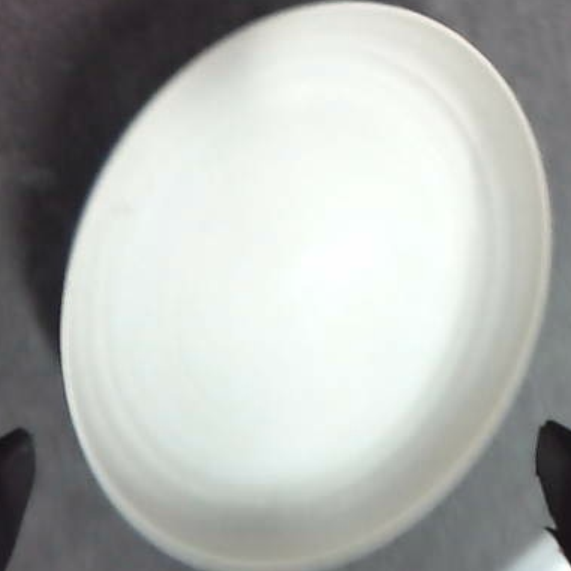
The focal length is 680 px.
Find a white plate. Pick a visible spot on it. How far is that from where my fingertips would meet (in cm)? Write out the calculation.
Where the fingertips would meet: pixel (294, 444), depth ~ 12.3 cm
White plate: pixel (304, 288), depth ~ 25.7 cm
Forward = object depth - fingertip depth = 25.7 - 12.3 = 13.4 cm
Right of the fingertips ~ 0.5 cm
Down from the fingertips ~ -2.7 cm
Straight-line distance = sqrt(forward**2 + right**2 + down**2) = sqrt(13.4**2 + 0.5**2 + (-2.7)**2) = 13.7 cm
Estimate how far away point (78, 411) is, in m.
0.21
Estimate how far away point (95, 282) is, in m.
0.22
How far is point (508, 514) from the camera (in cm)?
36.2
